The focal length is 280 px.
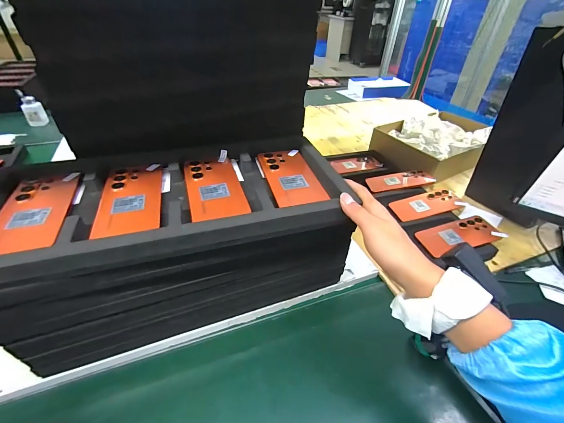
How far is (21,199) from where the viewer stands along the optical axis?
36.7 cm

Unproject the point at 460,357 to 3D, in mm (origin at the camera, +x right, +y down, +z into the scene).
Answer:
(195, 159, 306)

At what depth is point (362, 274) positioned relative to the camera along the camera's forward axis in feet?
1.84

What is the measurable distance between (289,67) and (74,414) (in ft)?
2.33

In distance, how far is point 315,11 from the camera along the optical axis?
1.844 feet

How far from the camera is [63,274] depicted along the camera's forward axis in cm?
30.1

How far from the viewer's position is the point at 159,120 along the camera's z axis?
0.55m

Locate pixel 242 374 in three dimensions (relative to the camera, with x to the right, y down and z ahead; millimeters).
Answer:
(-60, 247, 426)

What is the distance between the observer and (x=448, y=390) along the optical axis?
0.43 meters

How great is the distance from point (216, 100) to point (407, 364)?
616mm

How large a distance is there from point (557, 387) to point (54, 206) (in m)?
0.57

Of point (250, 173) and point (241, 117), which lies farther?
point (241, 117)

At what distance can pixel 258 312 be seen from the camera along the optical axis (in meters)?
0.50

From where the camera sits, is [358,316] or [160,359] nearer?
[160,359]

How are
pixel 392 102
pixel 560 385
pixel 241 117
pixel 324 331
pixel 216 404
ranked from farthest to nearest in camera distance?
pixel 392 102 → pixel 241 117 → pixel 324 331 → pixel 216 404 → pixel 560 385

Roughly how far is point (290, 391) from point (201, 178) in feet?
1.16

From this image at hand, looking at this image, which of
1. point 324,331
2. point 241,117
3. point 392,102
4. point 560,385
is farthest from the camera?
point 392,102

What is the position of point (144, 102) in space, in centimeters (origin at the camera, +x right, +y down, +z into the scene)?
(-25.3, -20.1, 51.9)

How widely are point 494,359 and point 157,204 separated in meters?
0.42

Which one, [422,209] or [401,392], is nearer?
[401,392]

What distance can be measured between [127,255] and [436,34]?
5.093 ft

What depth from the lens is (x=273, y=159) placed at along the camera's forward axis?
484 mm

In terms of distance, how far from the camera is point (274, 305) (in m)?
0.51
